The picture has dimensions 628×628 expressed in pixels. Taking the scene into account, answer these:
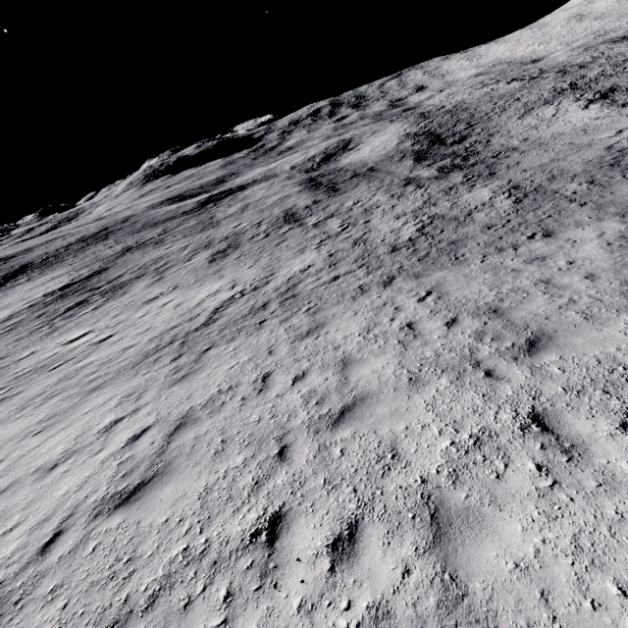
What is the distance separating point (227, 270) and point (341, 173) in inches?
1106

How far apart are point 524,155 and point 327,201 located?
1729cm

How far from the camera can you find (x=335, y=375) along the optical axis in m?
7.38

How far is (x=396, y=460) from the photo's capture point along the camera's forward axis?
473 cm

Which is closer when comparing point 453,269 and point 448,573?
point 448,573

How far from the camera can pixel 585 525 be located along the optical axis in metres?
3.29

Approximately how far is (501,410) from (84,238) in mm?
64415

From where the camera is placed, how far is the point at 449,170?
95.2ft

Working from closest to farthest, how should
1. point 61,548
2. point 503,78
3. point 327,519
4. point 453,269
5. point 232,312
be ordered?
point 327,519
point 61,548
point 453,269
point 232,312
point 503,78

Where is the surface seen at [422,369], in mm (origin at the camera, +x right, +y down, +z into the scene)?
(2292, 1172, 6637)

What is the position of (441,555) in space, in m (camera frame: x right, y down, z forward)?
(1.38, 2.64, 3.42)

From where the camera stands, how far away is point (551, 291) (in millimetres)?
8250

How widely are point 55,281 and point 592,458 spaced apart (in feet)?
150

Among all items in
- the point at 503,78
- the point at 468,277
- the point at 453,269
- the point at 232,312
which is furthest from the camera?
the point at 503,78

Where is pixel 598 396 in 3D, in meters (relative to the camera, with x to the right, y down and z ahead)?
(4.33, 1.26, 4.79)

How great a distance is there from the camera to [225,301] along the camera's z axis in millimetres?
15852

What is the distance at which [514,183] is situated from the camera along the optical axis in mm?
20547

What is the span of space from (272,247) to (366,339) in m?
16.3

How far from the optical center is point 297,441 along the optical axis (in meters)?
5.76

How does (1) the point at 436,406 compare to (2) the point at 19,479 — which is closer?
(1) the point at 436,406

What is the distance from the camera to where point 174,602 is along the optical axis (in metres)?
3.79

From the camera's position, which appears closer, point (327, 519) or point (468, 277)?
point (327, 519)

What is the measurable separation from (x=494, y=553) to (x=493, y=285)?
7.96 meters
